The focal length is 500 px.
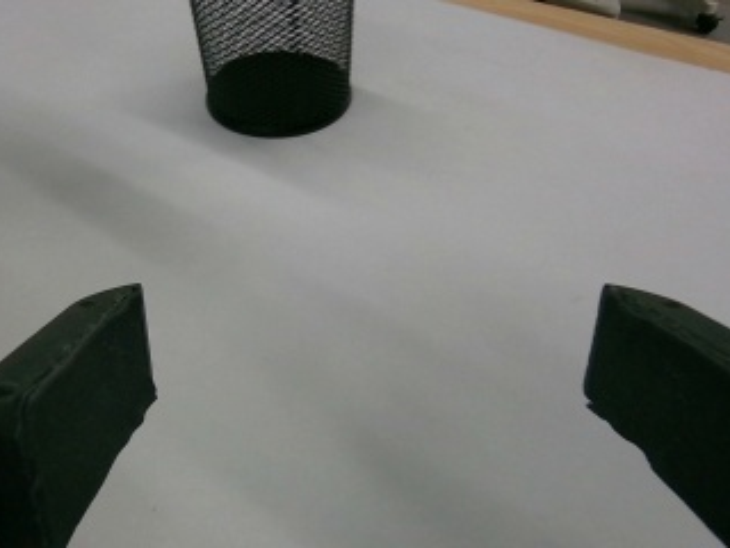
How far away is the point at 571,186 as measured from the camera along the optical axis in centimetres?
24.3

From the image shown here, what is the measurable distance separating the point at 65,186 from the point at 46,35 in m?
0.17

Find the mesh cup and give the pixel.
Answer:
(274, 58)

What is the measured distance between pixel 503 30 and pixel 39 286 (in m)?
0.33

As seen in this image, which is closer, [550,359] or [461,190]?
[550,359]

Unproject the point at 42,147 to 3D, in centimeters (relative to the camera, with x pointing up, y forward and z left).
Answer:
(6.6, 24.2, 16.7)

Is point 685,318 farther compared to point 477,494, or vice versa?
point 477,494

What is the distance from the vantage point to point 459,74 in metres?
0.31

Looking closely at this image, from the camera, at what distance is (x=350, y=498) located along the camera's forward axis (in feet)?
0.48

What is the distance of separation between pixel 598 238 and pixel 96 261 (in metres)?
0.21

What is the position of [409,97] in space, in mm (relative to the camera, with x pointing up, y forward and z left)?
(102, 288, -25)

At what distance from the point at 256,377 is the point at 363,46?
245 mm

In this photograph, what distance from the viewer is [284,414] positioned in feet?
0.53

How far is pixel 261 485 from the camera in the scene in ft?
0.48

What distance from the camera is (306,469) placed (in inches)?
5.90

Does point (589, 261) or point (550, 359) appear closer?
point (550, 359)

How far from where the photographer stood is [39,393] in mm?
58

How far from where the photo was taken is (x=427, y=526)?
0.468 ft
